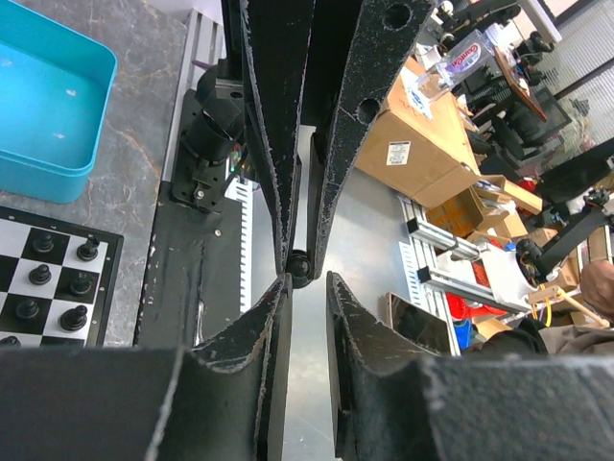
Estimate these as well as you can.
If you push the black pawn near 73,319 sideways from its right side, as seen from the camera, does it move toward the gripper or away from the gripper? away from the gripper
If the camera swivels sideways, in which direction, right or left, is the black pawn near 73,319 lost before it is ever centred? right
